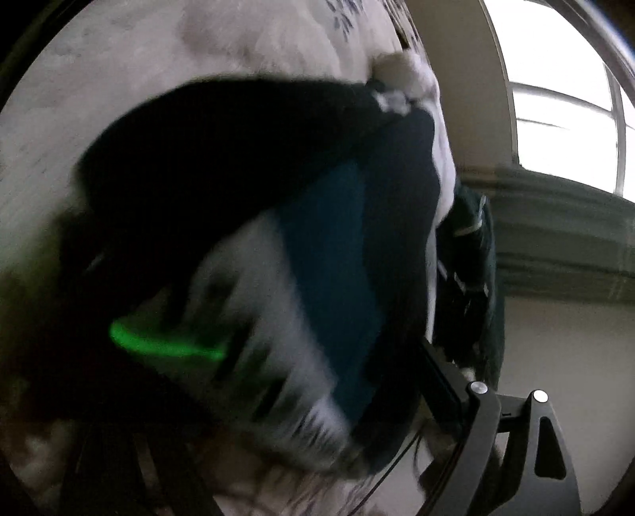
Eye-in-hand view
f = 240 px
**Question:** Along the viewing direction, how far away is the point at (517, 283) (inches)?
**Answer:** 49.8 inches

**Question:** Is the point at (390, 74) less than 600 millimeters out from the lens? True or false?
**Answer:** True

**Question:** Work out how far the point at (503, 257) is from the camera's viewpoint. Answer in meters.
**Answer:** 1.245 meters

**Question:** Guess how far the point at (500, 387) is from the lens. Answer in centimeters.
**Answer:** 86.8 centimeters

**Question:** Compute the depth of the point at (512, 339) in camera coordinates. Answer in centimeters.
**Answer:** 107.2 centimeters

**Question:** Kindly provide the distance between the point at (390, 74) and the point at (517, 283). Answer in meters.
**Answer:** 1.670 meters

